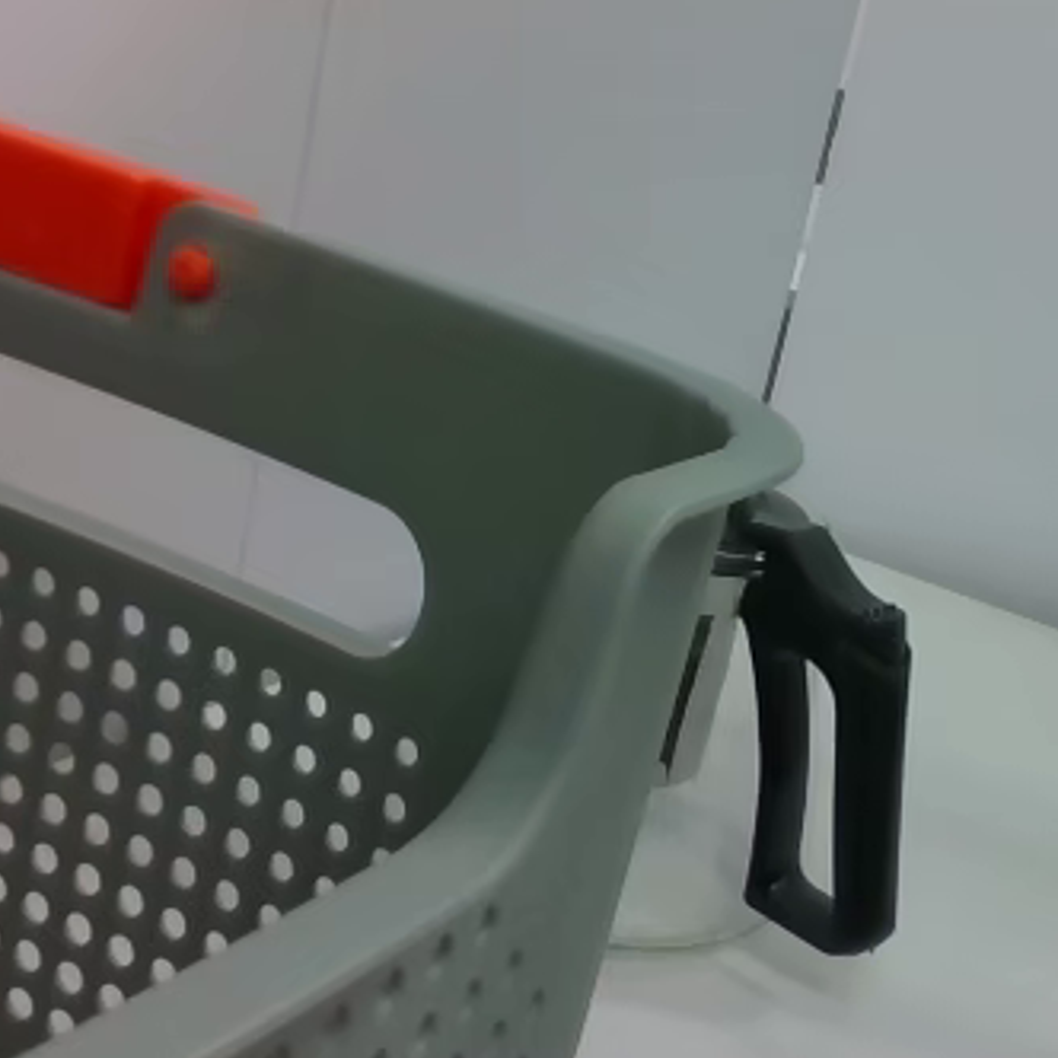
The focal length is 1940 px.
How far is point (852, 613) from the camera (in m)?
0.472
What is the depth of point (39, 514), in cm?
34.3
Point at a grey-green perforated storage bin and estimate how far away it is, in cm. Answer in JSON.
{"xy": [195, 909], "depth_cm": 34.3}
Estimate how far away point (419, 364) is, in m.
0.305
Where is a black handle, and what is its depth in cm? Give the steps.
Position in the image: (811, 613)
Edge pixels: (819, 528), (834, 955)
Apparent size = sqrt((834 - 819)^2 + (955 - 528)^2) = 427 px
True size ≈ 10.9 cm
Distance from the camera = focal length * true size / apparent size = 1940 * 10.9 / 427 = 49.5 cm
